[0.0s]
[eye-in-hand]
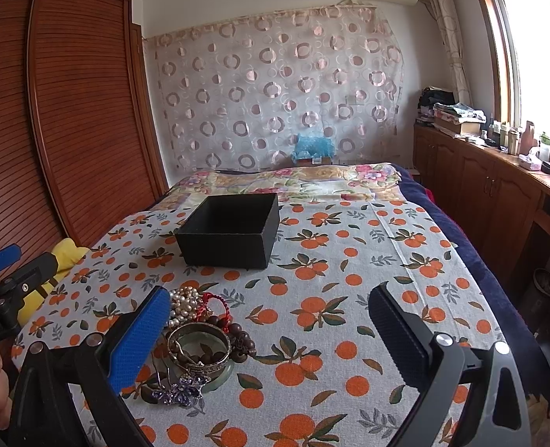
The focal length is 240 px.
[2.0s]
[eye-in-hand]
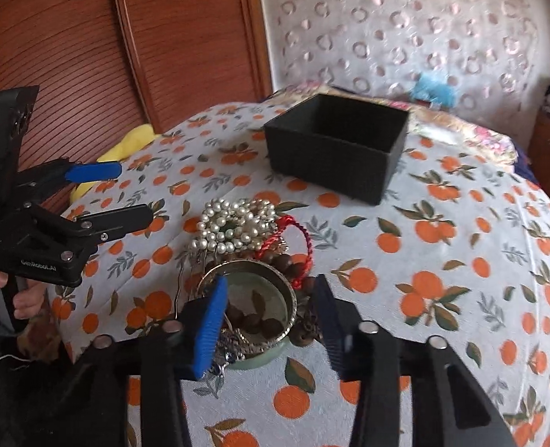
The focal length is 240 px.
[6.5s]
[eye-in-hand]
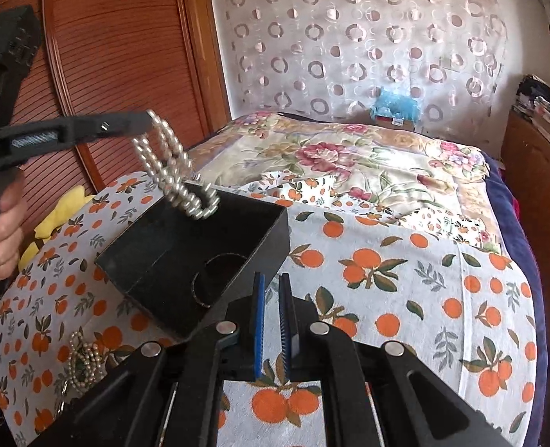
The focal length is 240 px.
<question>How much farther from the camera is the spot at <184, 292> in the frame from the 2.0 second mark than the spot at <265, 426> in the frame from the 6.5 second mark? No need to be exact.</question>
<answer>2 inches.</answer>
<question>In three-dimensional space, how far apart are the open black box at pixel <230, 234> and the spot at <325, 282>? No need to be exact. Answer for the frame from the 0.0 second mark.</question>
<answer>Approx. 5 inches.</answer>
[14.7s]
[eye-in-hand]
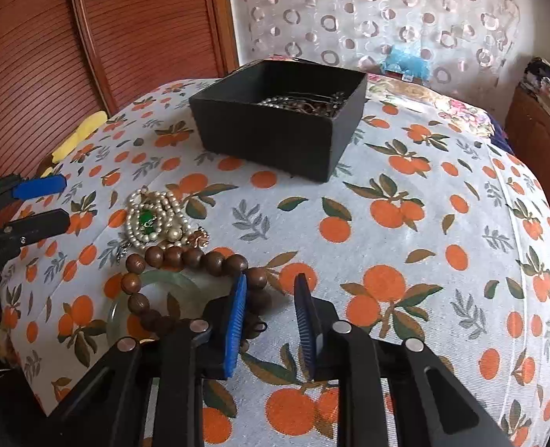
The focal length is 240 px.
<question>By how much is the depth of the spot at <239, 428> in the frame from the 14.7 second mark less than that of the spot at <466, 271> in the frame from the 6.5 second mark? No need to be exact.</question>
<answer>4 inches.</answer>
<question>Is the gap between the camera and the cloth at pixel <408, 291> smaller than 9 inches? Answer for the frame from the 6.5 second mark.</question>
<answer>Yes.</answer>
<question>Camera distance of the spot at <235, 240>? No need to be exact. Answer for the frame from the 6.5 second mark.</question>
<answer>Approx. 9 inches.</answer>
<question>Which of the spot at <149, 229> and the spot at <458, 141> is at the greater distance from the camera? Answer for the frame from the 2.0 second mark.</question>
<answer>The spot at <458, 141>.</answer>
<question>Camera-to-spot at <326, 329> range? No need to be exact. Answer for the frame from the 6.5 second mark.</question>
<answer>Approx. 3 inches.</answer>
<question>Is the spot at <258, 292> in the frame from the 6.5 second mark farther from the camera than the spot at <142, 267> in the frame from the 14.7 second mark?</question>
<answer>No.</answer>
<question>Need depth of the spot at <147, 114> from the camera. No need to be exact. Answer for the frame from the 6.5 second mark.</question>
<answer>Approx. 6 inches.</answer>
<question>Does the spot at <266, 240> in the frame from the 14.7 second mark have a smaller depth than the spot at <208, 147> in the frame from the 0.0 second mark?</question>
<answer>Yes.</answer>
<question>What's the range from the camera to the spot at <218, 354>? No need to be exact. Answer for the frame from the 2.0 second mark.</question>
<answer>Approx. 5 inches.</answer>
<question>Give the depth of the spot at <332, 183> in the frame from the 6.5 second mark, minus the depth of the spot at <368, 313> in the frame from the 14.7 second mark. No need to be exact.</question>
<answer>24 inches.</answer>
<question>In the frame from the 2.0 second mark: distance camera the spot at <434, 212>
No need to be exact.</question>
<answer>Approx. 8 inches.</answer>
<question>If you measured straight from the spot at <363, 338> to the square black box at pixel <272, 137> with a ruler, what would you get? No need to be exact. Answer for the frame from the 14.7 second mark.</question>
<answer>Approx. 6 inches.</answer>
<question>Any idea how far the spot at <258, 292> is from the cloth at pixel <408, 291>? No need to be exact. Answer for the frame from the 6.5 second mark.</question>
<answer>Approx. 6 inches.</answer>
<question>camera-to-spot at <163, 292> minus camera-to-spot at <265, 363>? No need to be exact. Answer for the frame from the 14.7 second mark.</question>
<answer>Approx. 1 inch.</answer>
